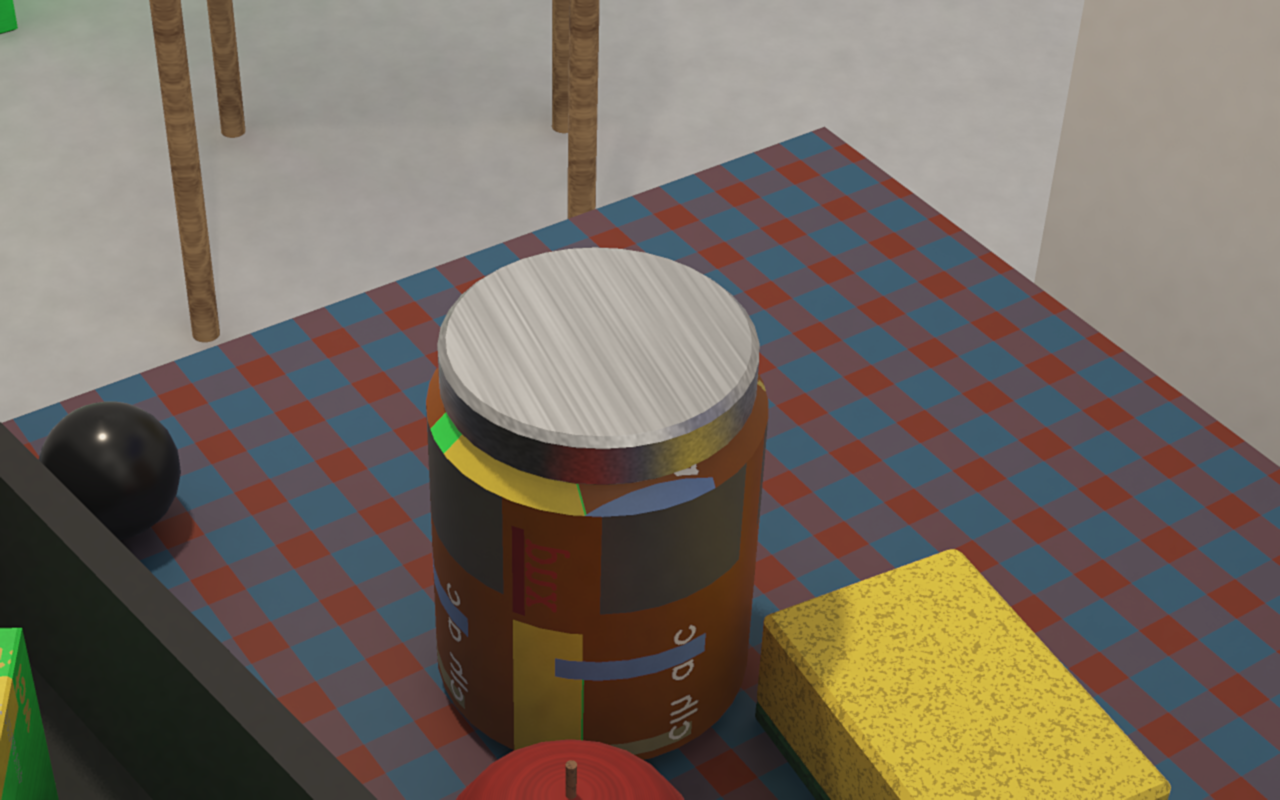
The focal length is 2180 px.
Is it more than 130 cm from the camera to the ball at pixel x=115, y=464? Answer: No
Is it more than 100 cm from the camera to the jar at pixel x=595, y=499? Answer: No
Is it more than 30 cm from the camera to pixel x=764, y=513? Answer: Yes
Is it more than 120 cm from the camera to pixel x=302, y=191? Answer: Yes
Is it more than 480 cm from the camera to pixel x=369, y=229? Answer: No
